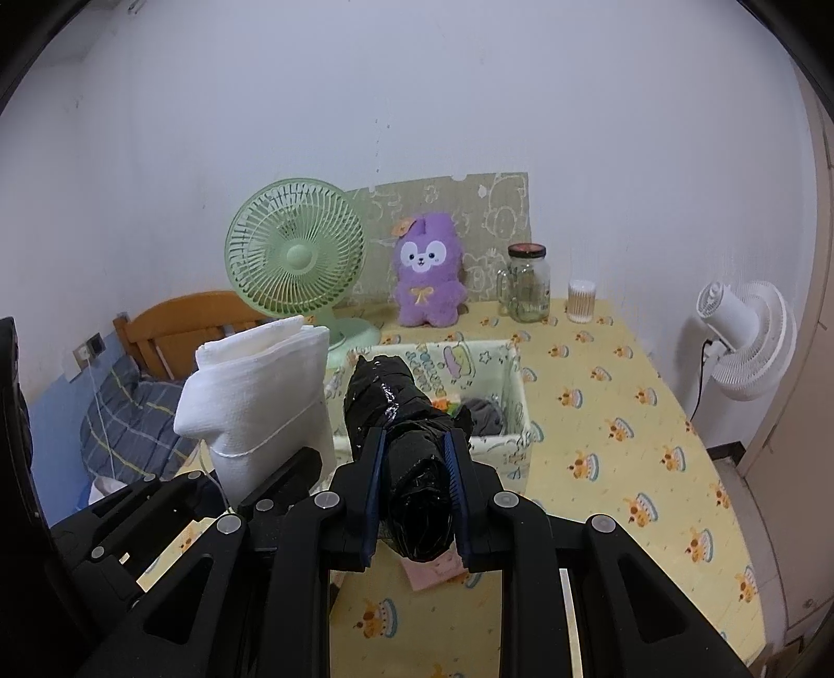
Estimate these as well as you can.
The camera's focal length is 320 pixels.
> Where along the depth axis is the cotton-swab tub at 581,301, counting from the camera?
53.5 cm
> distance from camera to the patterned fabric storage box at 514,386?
29.2 cm
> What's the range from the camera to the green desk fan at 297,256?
40.3 cm
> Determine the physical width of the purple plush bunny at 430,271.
13.0 cm
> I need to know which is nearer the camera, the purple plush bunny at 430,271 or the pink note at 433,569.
the pink note
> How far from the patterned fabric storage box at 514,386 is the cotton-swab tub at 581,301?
35.2 cm
